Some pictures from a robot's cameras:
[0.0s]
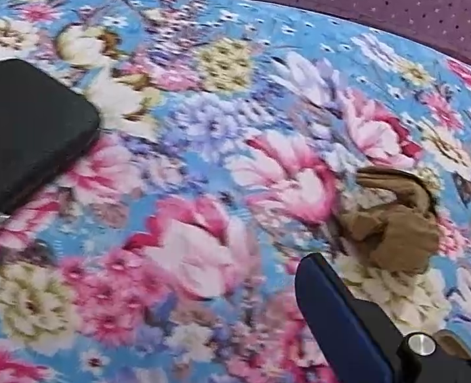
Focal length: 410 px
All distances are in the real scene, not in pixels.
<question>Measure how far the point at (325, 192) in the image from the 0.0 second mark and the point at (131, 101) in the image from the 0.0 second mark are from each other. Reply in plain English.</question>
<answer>Straight line: 0.113 m.</answer>
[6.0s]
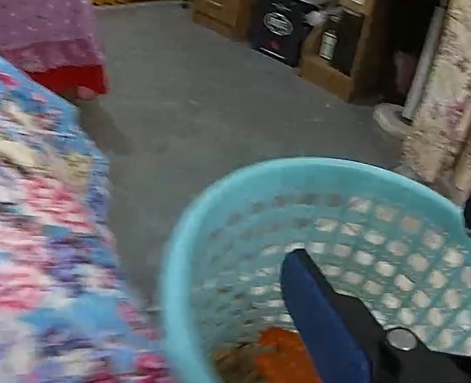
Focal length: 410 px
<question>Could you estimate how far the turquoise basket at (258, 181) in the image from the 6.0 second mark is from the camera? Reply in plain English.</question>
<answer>Roughly 0.282 m.</answer>
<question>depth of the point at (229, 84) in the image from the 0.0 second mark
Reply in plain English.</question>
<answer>Roughly 0.238 m from the viewpoint.</answer>
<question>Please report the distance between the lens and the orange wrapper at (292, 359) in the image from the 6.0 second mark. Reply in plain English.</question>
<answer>Looks like 0.359 m.</answer>
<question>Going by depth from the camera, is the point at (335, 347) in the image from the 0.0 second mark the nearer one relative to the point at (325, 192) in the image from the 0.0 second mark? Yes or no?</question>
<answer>yes</answer>
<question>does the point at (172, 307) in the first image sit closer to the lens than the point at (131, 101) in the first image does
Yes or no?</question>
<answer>yes</answer>
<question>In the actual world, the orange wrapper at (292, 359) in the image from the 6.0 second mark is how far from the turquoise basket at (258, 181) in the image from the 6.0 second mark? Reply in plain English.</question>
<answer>My estimate is 0.186 m.</answer>
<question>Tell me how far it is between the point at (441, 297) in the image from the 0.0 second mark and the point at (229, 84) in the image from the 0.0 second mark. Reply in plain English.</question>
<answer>About 0.170 m, straight-line.</answer>
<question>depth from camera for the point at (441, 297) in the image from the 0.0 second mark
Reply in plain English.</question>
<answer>Looks like 0.186 m.</answer>
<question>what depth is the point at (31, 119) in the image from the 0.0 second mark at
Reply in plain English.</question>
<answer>Maybe 0.175 m.</answer>
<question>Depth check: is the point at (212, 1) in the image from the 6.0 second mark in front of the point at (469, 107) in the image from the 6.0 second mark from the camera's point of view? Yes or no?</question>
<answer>no</answer>
